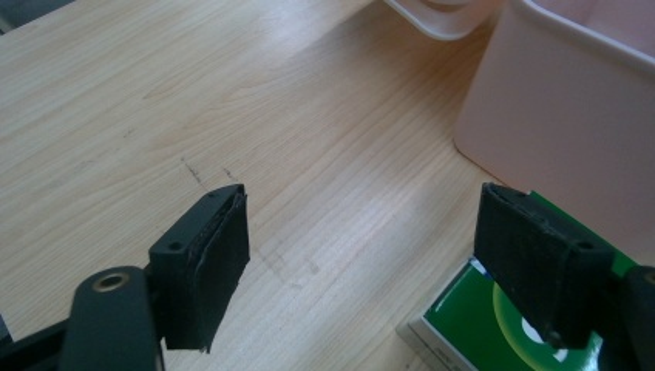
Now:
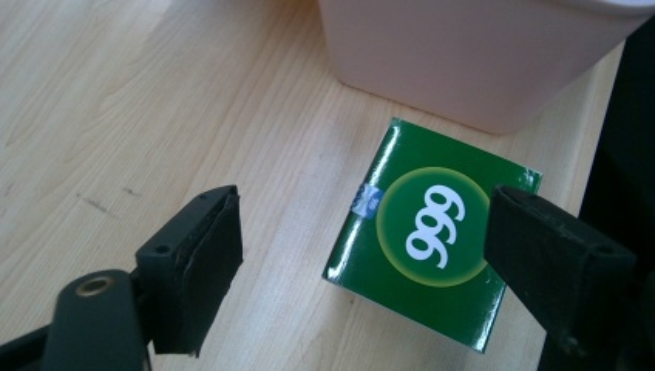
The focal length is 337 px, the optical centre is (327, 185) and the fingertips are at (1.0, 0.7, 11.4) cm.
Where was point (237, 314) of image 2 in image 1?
[283, 330]
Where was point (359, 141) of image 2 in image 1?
[458, 209]
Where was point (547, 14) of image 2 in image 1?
out of view
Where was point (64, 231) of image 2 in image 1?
[157, 185]
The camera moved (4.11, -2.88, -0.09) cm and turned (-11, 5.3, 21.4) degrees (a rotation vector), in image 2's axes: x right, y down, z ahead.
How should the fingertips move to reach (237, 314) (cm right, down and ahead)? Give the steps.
Match in image 1: (283, 330)
Lens distortion: small
Corrected for the turn = (283, 330) rotated by (11, -5.3, -21.4) degrees = (297, 272)
Parallax in x = 297 - 237 = 60 px
Pixels from centre = 297 - 327 = -30 px
Depth = (focal length · move right - pixels from centre · move ahead) / parallax = (337 · 4.11 - (-30) · (-0.09)) / 60 = (1385.07 - 2.7) / 60 = 1382.37 / 60 = 23.0 cm
Right of the camera = (x - centre x) · depth / focal length = (237 - 327) · 23.0 / 337 = -6.1 cm
Down from the camera = (y - centre y) · depth / focal length = (314 - 185) · 23.0 / 337 = 8.8 cm
From the fingertips = (right, down, depth) - fingertips = (-6.1, 8.8, 23.0) - (1.0, 0.7, 11.4) = (-7.1, 8.1, 11.6) cm
Would the fingertips close on that exact spot? no
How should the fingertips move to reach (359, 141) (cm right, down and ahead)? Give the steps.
Match in image 1: (458, 209)
Lens distortion: small
Corrected for the turn = (458, 209) rotated by (11, -5.3, -21.4) degrees = (414, 102)
Parallax in x = 414 - 359 = 55 px
Pixels from centre = 414 - 327 = 87 px
Depth = (focal length · move right - pixels from centre · move ahead) / parallax = (337 · 4.11 - 87 · (-0.09)) / 55 = (1385.07 - (-7.83)) / 55 = 1392.9 / 55 = 25.3 cm
Right of the camera = (x - centre x) · depth / focal length = (359 - 327) · 25.3 / 337 = 2.4 cm
Down from the camera = (y - centre y) · depth / focal length = (141 - 185) · 25.3 / 337 = -3.3 cm
From the fingertips = (right, down, depth) - fingertips = (2.4, -3.3, 25.3) - (1.0, 0.7, 11.4) = (1.4, -4.0, 13.9) cm
Would the fingertips close on that exact spot? no
